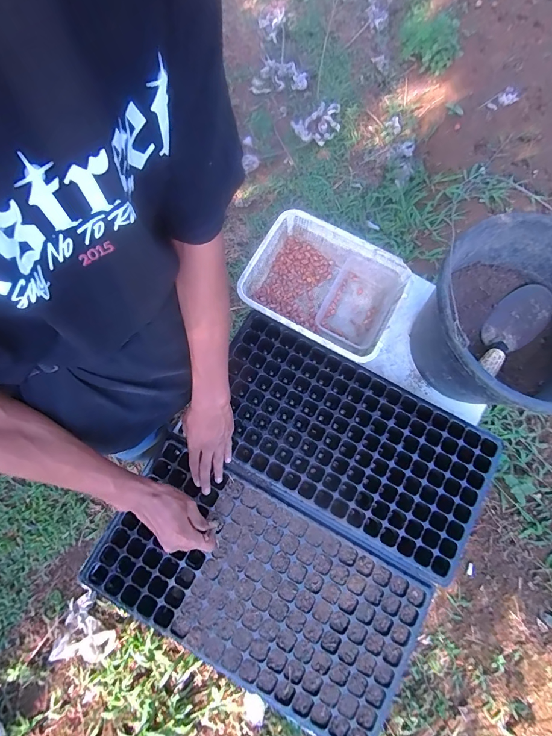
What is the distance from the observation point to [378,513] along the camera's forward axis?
606 mm

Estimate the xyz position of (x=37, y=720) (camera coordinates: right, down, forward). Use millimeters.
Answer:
(-696, 1027, 1032)

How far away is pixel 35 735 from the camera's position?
1.01 metres

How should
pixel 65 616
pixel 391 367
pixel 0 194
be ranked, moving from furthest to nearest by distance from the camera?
pixel 65 616 > pixel 391 367 > pixel 0 194

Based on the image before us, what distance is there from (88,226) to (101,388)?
230 millimetres

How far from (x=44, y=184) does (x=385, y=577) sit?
0.66 m

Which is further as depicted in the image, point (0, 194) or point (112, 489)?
point (112, 489)

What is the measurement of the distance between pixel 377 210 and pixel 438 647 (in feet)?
5.30

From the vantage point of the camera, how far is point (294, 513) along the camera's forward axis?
60.0cm

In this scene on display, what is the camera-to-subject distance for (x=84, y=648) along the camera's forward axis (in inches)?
43.45

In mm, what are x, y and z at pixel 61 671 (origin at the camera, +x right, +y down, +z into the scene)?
(-655, 928, 1083)

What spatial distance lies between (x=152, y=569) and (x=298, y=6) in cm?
235.1

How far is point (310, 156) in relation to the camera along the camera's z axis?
5.180ft

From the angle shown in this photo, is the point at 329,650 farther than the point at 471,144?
No

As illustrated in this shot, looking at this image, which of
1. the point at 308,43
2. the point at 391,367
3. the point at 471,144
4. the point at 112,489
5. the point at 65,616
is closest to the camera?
the point at 112,489

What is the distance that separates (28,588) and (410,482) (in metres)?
1.26

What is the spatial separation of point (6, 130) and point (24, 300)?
0.325 ft

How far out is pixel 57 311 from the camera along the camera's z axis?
26.6cm

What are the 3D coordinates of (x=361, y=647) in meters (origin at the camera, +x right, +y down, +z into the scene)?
(0.133, 0.436, 0.553)

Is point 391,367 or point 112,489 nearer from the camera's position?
point 112,489

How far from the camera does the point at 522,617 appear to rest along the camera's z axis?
3.721 feet

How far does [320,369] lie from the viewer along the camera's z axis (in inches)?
25.91

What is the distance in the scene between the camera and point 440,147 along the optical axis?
1543mm
